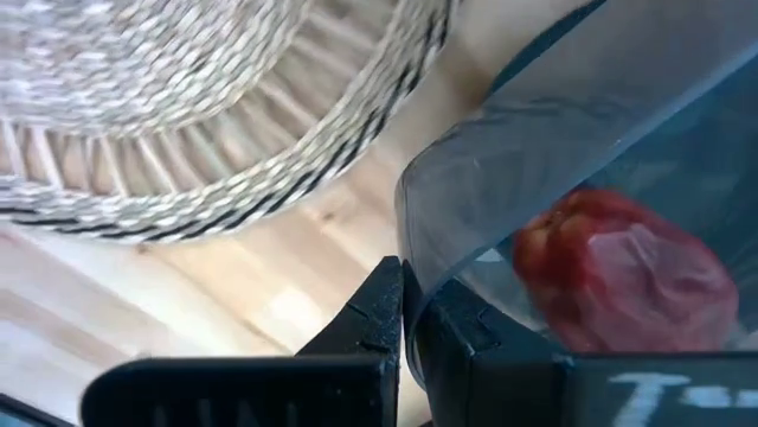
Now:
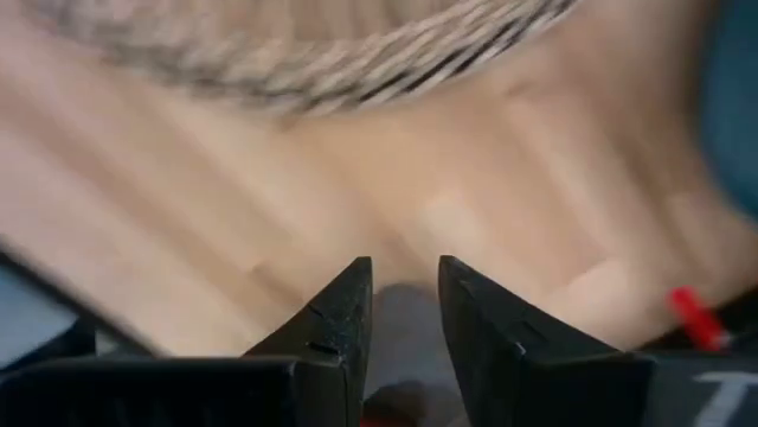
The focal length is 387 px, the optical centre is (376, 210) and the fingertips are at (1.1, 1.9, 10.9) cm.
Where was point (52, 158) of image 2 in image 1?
out of view
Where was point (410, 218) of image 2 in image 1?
[260, 312]
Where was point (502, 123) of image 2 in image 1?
[321, 241]
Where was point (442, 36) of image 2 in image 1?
[253, 186]
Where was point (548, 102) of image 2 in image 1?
[355, 224]
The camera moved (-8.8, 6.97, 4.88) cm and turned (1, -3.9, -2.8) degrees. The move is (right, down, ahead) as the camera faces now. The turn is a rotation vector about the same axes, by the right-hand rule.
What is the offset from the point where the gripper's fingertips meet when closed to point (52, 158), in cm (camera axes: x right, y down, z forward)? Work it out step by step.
In image 1: out of view, so can't triangulate
Depth: about 21.5 cm
Right of the camera: about -18.3 cm
Down from the camera: about -2.9 cm
Offset = (right, down, depth) - fingertips = (-18.3, -2.9, 21.5) - (1.1, 1.9, 10.9) = (-19.4, -4.8, 10.6) cm
Between the fingers? no
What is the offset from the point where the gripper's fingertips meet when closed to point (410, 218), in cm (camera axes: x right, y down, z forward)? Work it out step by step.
In image 1: (260, 312)
Lens distortion: small
Corrected for the turn = (260, 312) rotated by (-1, 3.9, 2.8) degrees = (283, 312)
Disparity in x = 283 - 410 = -127 px
Pixels from centre = 283 - 376 = -93 px
Depth = (focal length * move right - pixels from centre * move ahead) / disparity = (387 * (-8.8) - (-93) * 4.88) / (-127) = (-3405.6 - (-453.84)) / (-127) = -2951.76 / (-127) = 23.2 cm
Right of the camera = (x - centre x) * depth / focal length = (410 - 376) * 23.2 / 387 = 2.0 cm
Down from the camera = (y - centre y) * depth / focal length = (218 - 210) * 23.2 / 387 = 0.5 cm
Offset = (right, down, depth) - fingertips = (2.0, 0.5, 23.2) - (1.1, 1.9, 10.9) = (0.9, -1.4, 12.3) cm
Between the fingers? no
